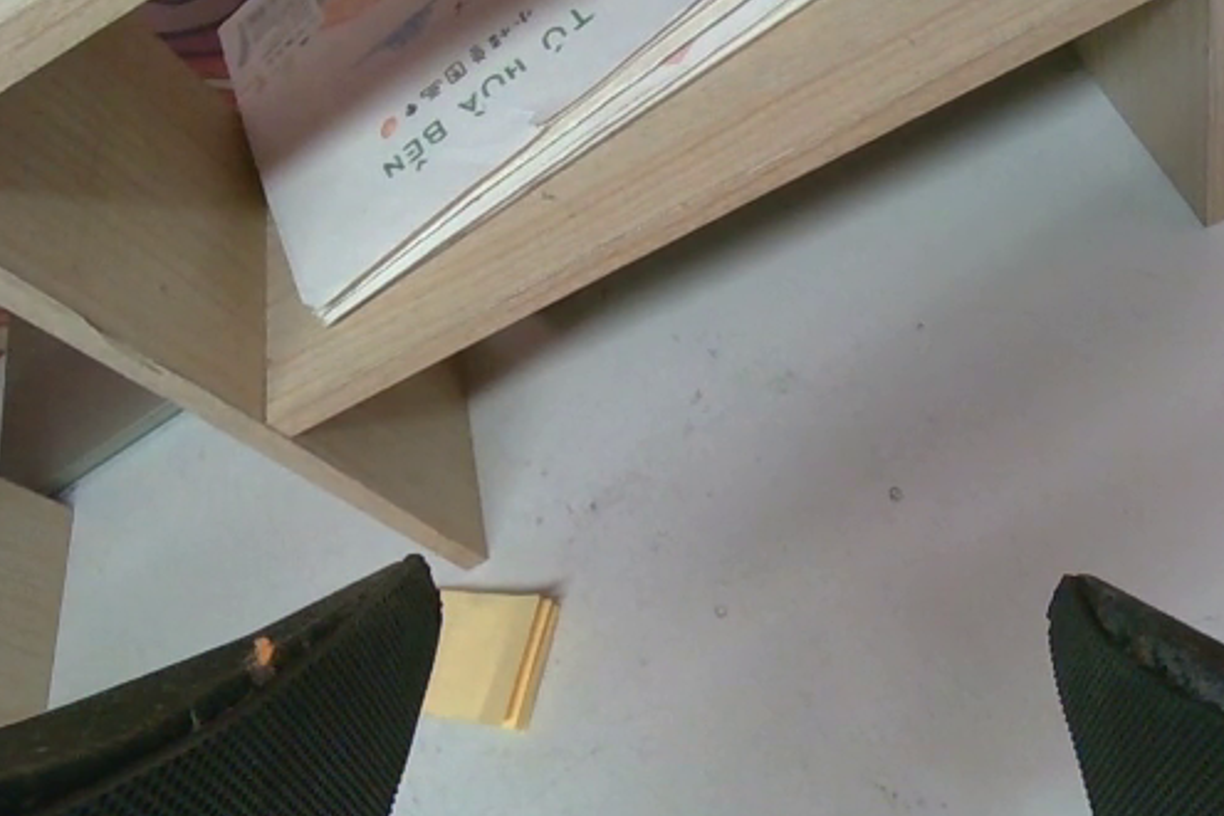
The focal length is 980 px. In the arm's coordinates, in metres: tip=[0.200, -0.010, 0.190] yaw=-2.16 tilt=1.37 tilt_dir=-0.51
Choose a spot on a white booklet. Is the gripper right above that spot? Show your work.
White booklet: pixel (468, 28)
Where the gripper would land: (968, 796)
Offset right in the picture ≈ -0.120 m
Offset up in the picture ≈ 0.229 m
Picture right, in the arm's axes = (cos(yaw), sin(yaw)) = (cos(-2.16), sin(-2.16)) = (-0.556, -0.831)
Picture up, in the arm's axes = (-sin(yaw), cos(yaw)) = (0.831, -0.556)
Move = offset right × picture right + offset up × picture up = -0.120 × (-0.556, -0.831) + 0.229 × (0.831, -0.556) = (0.257, -0.028) m
Target = tip + move = (0.200, -0.010) + (0.257, -0.028) = (0.457, -0.038) m
Length of the move = √(0.257² + (-0.028)²) = 0.259 m
Lined up (within 0.02 m)? 0.259 ≥ 0.02, so no
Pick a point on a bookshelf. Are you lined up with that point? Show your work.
Bookshelf: pixel (117, 213)
Where the gripper would land: (968, 796)
Offset right in the picture ≈ -0.206 m
Offset up in the picture ≈ 0.148 m
Picture right, in the arm's axes = (cos(yaw), sin(yaw)) = (cos(-2.16), sin(-2.16)) = (-0.556, -0.831)
Picture up, in the arm's axes = (-sin(yaw), cos(yaw)) = (0.831, -0.556)
Move = offset right × picture right + offset up × picture up = -0.206 × (-0.556, -0.831) + 0.148 × (0.831, -0.556) = (0.238, 0.089) m
Target = tip + move = (0.200, -0.010) + (0.238, 0.089) = (0.438, 0.079) m
Length of the move = √(0.238² + 0.089²) = 0.254 m
Lined up (within 0.02 m)? 0.254 ≥ 0.02, so no
